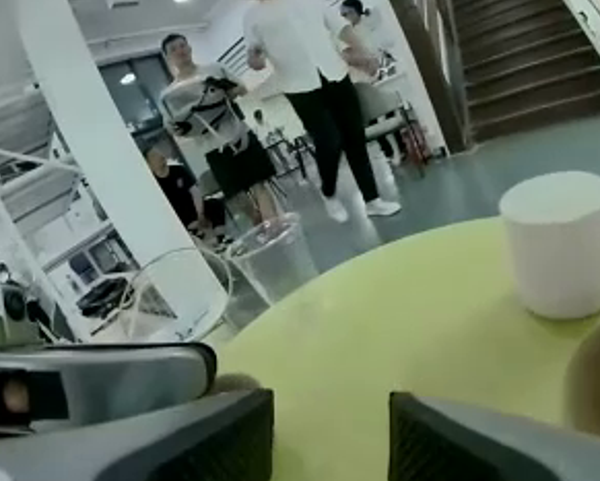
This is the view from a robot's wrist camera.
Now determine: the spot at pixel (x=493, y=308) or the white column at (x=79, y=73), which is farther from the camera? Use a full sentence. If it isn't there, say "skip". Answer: Checking the spot at pixel (x=493, y=308) against the white column at (x=79, y=73), the farther from the camera turns out to be the white column at (x=79, y=73).
